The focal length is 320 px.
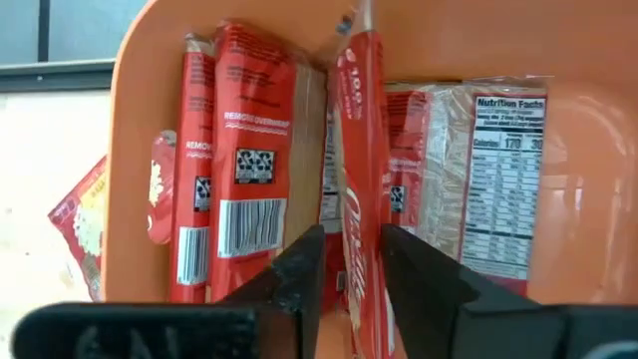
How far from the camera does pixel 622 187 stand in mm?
181

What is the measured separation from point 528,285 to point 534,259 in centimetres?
1.6

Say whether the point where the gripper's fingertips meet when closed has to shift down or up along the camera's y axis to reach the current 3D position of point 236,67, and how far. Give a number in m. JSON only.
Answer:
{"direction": "up", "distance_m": 0.072}

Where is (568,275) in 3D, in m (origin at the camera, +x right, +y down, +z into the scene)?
(0.148, 0.056, 0.190)

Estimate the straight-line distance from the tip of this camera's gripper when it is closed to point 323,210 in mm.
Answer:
89

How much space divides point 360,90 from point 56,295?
1.246 feet

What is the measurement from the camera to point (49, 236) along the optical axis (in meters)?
0.321

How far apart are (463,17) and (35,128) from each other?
39.9 centimetres

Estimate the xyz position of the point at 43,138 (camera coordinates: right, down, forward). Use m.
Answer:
(-0.280, -0.044, 0.322)

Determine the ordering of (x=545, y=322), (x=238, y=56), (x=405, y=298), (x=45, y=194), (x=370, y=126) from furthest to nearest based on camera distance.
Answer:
1. (x=45, y=194)
2. (x=238, y=56)
3. (x=370, y=126)
4. (x=405, y=298)
5. (x=545, y=322)

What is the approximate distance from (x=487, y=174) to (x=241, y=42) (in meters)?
0.154

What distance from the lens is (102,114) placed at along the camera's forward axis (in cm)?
29.9

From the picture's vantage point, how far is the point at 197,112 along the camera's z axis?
0.514ft

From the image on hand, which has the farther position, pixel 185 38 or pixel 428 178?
pixel 428 178

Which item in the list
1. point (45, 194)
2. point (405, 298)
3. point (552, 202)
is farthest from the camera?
point (45, 194)

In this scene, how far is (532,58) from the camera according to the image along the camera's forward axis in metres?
0.165

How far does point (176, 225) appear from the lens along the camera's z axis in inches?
6.25

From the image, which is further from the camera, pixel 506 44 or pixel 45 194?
pixel 45 194

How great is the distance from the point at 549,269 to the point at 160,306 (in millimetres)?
224

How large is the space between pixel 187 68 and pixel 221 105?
1.11 inches

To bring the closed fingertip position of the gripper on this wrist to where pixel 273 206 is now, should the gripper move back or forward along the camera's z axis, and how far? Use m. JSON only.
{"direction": "forward", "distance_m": 0.058}

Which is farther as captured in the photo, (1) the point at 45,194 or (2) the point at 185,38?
(1) the point at 45,194

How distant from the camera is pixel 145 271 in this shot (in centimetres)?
16.2

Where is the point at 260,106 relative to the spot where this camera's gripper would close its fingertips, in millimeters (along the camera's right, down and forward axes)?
(-40, -55, 48)

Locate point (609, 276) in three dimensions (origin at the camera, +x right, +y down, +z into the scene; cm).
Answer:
(16.6, 5.4, 18.3)

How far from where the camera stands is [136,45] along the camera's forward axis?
0.469ft

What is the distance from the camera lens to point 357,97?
10.6cm
